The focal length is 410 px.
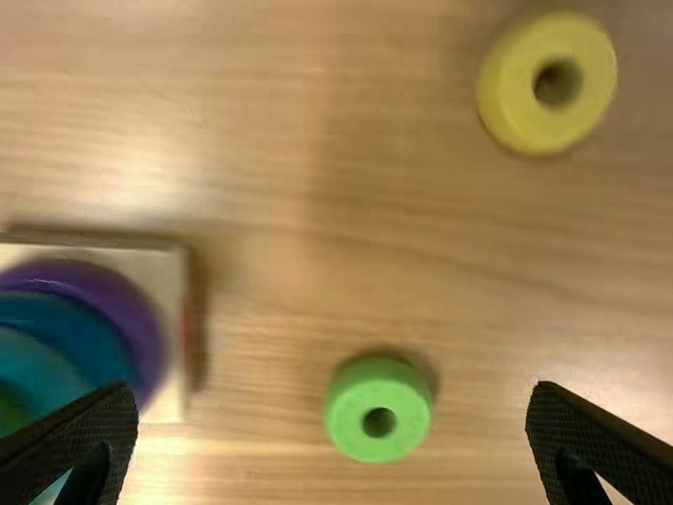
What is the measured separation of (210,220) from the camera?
0.18 meters

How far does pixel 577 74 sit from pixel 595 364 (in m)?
0.14

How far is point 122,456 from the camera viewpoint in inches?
3.52

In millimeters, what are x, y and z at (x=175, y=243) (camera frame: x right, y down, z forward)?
(-67, -5, 176)

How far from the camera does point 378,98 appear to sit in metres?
0.16

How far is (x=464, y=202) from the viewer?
17.8 centimetres

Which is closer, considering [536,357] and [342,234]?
[342,234]

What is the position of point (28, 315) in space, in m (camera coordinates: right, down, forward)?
(-0.093, 0.019, 0.125)

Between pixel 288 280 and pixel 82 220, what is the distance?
93 millimetres

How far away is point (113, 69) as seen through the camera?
15.7 cm

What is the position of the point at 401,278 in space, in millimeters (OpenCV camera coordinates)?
(33, 11, 188)

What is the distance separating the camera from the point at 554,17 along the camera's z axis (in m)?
0.14

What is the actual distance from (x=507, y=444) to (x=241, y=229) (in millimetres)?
182

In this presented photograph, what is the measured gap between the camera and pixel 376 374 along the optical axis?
0.609ft

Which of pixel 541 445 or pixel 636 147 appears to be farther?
pixel 636 147

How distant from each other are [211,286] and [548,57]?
16.2cm

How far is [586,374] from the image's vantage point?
0.21 m

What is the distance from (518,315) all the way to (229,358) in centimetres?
14.2

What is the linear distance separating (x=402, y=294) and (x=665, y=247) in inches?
4.89

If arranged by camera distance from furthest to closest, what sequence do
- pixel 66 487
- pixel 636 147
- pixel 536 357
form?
pixel 536 357
pixel 636 147
pixel 66 487

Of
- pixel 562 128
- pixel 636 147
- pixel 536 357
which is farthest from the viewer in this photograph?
pixel 536 357

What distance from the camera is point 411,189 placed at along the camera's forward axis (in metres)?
0.18

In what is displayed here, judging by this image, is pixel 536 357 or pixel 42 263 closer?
pixel 42 263
